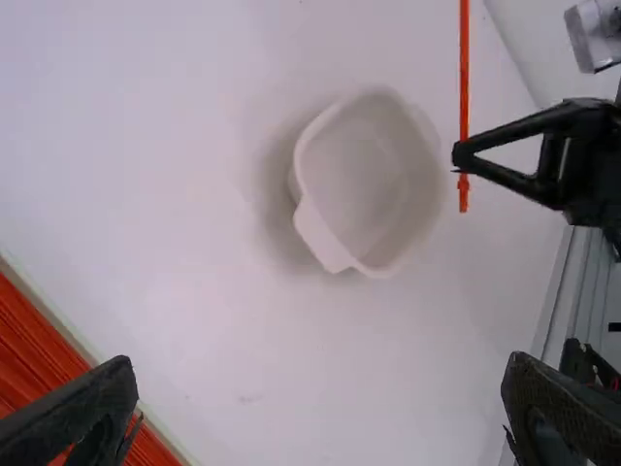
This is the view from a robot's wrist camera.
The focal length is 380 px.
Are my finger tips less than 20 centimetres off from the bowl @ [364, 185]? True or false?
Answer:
false
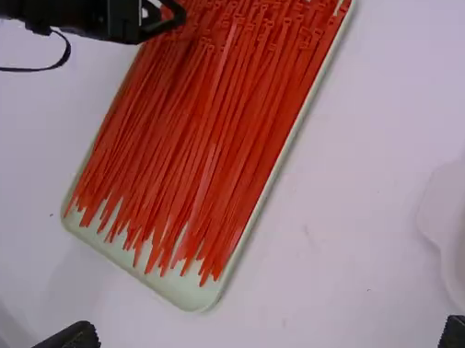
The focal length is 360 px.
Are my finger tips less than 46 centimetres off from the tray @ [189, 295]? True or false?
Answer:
true
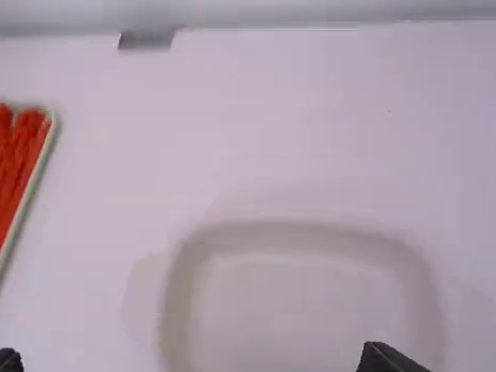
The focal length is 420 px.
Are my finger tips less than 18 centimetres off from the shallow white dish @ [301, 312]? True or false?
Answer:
false
